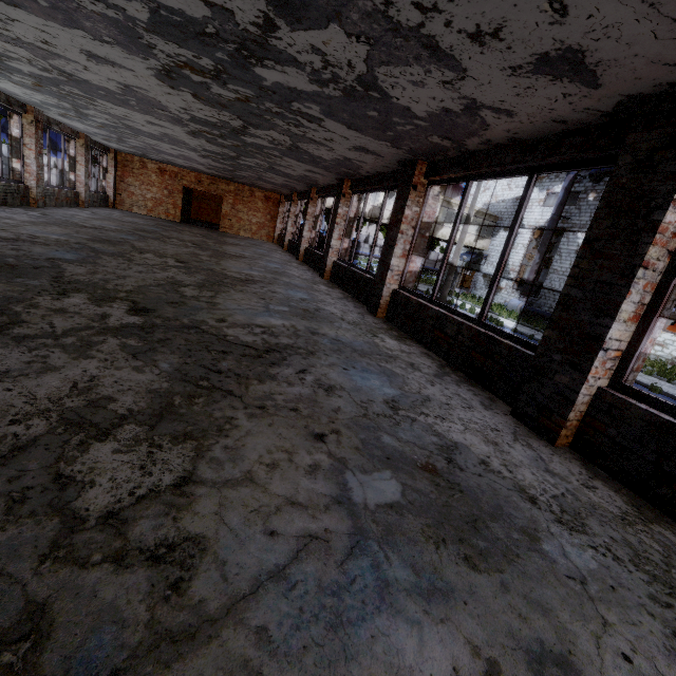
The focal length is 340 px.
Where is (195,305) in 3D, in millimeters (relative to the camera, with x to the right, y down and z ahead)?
(-2174, -493, 5172)

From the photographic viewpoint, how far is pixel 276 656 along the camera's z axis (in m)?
1.24

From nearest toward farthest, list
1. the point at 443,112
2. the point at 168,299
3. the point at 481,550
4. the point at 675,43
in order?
1. the point at 481,550
2. the point at 675,43
3. the point at 443,112
4. the point at 168,299

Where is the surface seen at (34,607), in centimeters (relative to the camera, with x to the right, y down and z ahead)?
(-109, 97, 121)

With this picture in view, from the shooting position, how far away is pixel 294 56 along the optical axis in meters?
3.69

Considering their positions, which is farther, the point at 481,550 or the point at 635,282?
the point at 635,282

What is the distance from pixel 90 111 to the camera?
963 cm

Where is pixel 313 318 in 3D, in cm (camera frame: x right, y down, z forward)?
(-45, -35, 607)

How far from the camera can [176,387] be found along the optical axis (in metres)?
2.84

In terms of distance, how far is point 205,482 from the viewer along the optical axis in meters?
1.94

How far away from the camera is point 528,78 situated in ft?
10.1

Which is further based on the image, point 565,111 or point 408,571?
point 565,111

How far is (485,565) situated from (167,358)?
120 inches

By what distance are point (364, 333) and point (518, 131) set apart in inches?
138

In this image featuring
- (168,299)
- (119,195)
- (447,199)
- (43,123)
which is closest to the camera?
(168,299)

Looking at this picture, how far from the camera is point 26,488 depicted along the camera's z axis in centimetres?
165

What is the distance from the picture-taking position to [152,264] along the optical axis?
7.33m

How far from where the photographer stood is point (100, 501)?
5.49ft

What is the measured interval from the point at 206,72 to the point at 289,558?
5911 mm

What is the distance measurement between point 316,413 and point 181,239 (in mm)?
12478

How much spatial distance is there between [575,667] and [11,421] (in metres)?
3.17

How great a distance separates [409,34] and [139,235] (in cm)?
1133

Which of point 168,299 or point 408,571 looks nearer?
point 408,571
